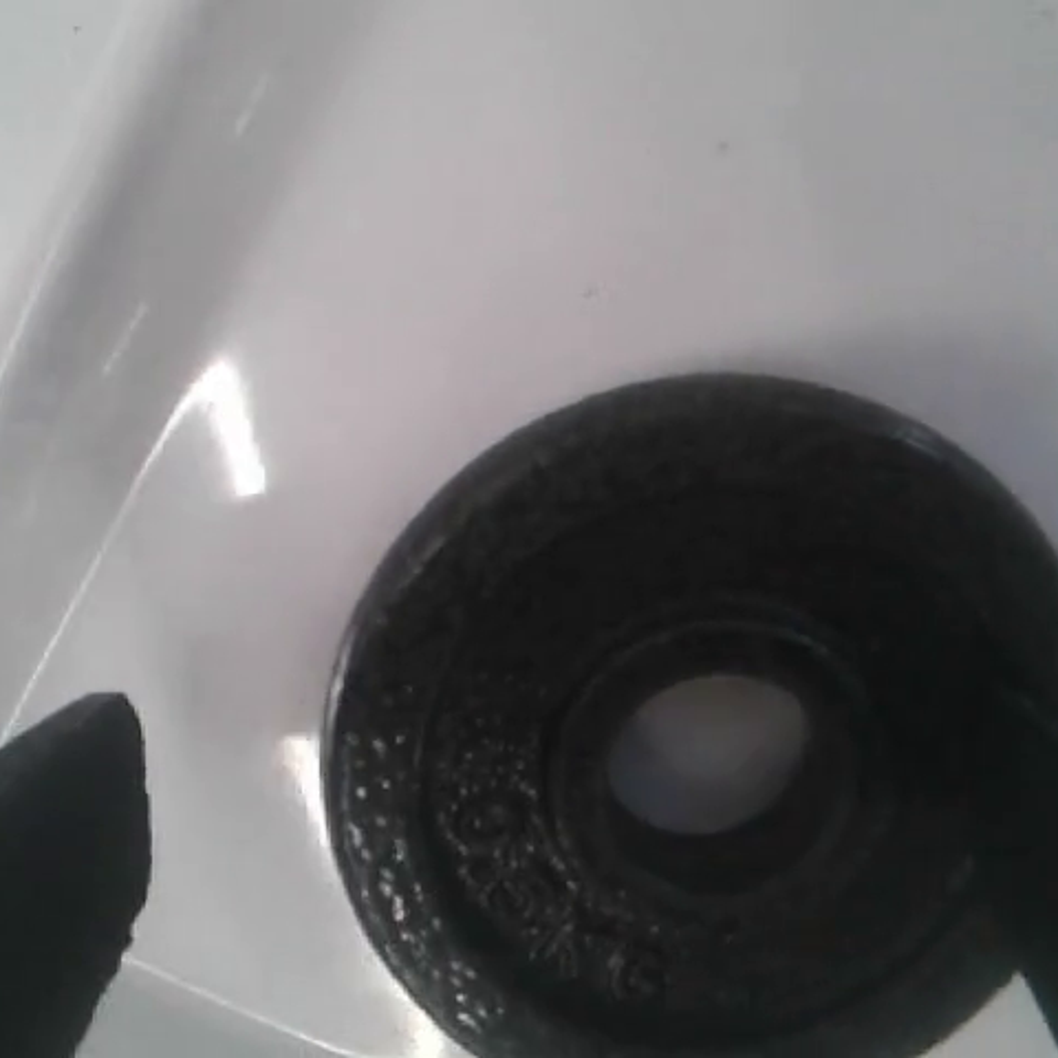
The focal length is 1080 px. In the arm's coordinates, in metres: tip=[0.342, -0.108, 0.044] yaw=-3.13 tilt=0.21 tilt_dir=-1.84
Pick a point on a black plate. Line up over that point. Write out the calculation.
Black plate: at (512, 730)
Going straight down, the gripper lands at: (560, 742)
Error right in the image ≈ -0.006 m
Error up in the image ≈ 0.001 m
Image right, in the arm's axes = (cos(yaw), sin(yaw)) = (cos(-3.13), sin(-3.13)) = (-1.000, -0.012)
Image up, in the arm's axes = (-sin(yaw), cos(yaw)) = (0.012, -1.000)
Move = error right × image right + error up × image up = -0.006 × (-1.000, -0.012) + 0.001 × (0.012, -1.000) = (0.006, -0.001) m
Goal = tip + move = (0.342, -0.108) + (0.006, -0.001) = (0.348, -0.109) m
Length of the move = √(0.006² + (-0.001)²) = 0.006 m
Lined up before the move (within 0.02 m)? 0.006 < 0.02, so yes
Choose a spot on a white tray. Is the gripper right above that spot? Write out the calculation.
White tray: at (512, 221)
Going straight down, the gripper lands at: (560, 742)
Error right in the image ≈ -0.005 m
Error up in the image ≈ 0.061 m
Image right, in the arm's axes = (cos(yaw), sin(yaw)) = (cos(-3.13), sin(-3.13)) = (-1.000, -0.012)
Image up, in the arm's axes = (-sin(yaw), cos(yaw)) = (0.012, -1.000)
Move = error right × image right + error up × image up = -0.005 × (-1.000, -0.012) + 0.061 × (0.012, -1.000) = (0.006, -0.061) m
Goal = tip + move = (0.342, -0.108) + (0.006, -0.061) = (0.348, -0.169) m
Length of the move = √(0.006² + (-0.061)²) = 0.061 m
Lined up (within 0.02 m)? 0.061 ≥ 0.02, so no
